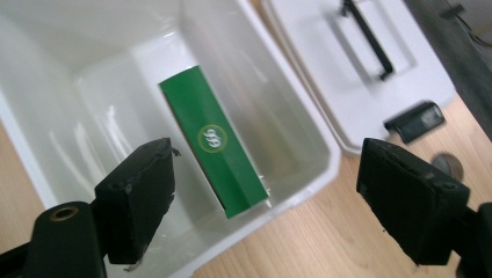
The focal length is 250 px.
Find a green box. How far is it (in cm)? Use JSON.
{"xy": [212, 140], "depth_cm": 14.7}
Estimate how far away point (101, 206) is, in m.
0.064
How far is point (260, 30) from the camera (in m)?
0.185
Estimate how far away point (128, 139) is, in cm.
28.0
